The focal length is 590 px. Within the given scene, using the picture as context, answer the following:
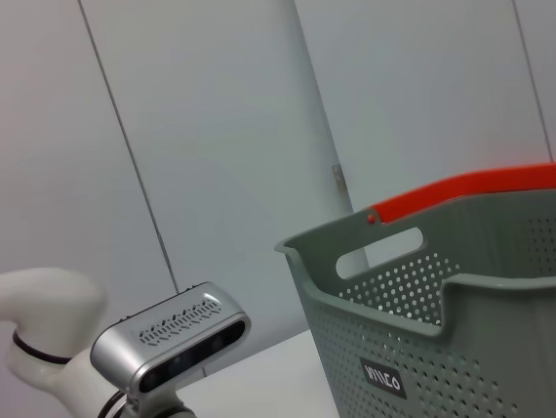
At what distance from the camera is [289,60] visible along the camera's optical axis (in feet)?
2.994

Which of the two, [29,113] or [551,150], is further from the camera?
[29,113]

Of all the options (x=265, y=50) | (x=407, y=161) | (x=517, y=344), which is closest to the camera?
(x=517, y=344)

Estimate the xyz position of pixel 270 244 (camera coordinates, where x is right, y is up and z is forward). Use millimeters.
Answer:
(-11, -55, 914)

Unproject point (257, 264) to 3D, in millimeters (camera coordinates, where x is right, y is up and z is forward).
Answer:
(-32, -85, 908)

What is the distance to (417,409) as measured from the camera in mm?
408

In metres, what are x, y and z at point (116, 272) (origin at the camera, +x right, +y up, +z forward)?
(-0.227, -0.090, 0.835)

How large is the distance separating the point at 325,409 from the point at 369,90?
1.381 ft

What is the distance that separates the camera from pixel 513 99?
60.4 cm

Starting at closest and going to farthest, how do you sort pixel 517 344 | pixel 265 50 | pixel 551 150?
pixel 517 344
pixel 551 150
pixel 265 50

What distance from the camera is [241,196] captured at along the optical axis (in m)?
0.896

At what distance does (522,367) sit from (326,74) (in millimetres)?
645

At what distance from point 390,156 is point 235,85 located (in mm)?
257

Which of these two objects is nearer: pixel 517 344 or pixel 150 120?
pixel 517 344

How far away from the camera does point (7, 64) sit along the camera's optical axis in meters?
0.777

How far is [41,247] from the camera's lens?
80.0 cm

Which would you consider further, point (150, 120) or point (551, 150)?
point (150, 120)

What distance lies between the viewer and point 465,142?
682mm

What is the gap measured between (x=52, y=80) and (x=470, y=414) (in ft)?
2.212

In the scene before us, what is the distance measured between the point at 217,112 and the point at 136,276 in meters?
0.266

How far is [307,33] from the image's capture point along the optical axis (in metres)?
0.894

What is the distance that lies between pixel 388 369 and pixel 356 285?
0.204 meters

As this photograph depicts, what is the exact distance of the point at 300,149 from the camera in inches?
36.43
